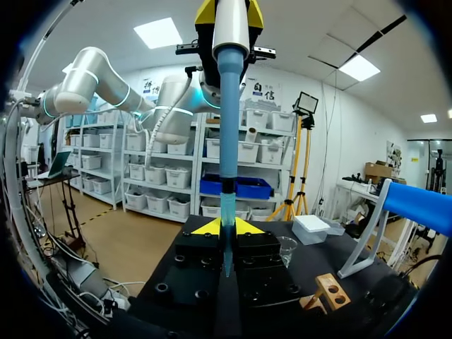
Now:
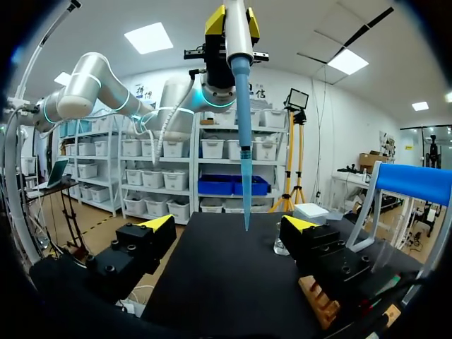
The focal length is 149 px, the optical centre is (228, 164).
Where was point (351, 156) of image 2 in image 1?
[357, 165]
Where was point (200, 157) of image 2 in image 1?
[204, 156]
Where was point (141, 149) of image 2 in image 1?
[145, 144]
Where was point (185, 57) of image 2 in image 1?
[177, 52]
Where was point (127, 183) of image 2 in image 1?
[129, 177]
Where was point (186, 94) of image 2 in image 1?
[182, 93]
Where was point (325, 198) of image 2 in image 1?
[328, 206]
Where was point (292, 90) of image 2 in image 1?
[301, 93]
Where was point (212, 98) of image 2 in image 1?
[211, 98]
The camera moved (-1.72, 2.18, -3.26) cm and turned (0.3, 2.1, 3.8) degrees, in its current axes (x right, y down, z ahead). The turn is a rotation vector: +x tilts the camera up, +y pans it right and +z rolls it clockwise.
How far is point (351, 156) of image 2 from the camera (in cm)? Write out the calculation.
In image 1: (357, 165)
Lens distortion: too large to triangulate
Estimated depth ≈ 234.1 cm
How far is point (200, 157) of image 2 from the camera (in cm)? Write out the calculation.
In image 1: (204, 156)
Lens distortion: small
Without the rotation = (204, 156) rotated by (-0.3, -2.1, -3.8) degrees = (198, 159)
Disparity in x = 198 − 200 = -2 px, too small to triangulate
Estimated depth ≈ 183.8 cm
